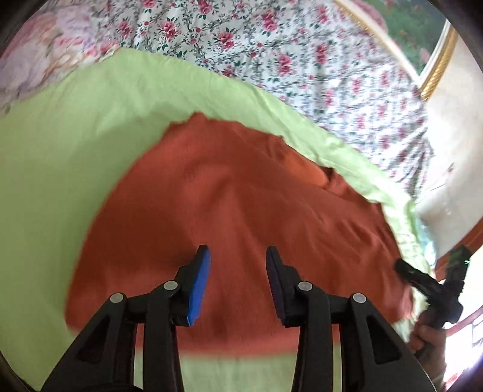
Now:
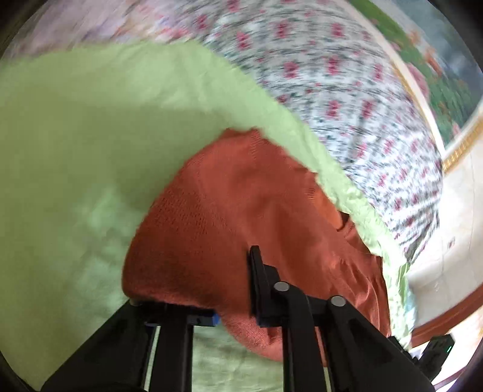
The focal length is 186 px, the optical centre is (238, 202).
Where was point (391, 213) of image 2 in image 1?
[380, 153]
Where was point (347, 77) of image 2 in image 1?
[289, 27]
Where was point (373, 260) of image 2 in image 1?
[371, 208]
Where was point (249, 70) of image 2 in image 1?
[185, 55]
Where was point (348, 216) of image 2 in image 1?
[331, 169]
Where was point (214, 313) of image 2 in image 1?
on the gripper
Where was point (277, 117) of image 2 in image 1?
[226, 92]
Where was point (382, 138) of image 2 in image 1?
[347, 79]
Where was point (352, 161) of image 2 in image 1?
[323, 111]
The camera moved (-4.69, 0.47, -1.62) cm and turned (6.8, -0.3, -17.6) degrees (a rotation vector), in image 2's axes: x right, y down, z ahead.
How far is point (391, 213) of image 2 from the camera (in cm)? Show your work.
Same point in image 1: (380, 153)
Lens distortion: too large to triangulate
Depth by eye: about 54.6 cm
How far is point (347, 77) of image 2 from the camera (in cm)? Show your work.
Same point in image 1: (289, 27)
Lens distortion: too large to triangulate
Depth by eye: about 32.5 cm
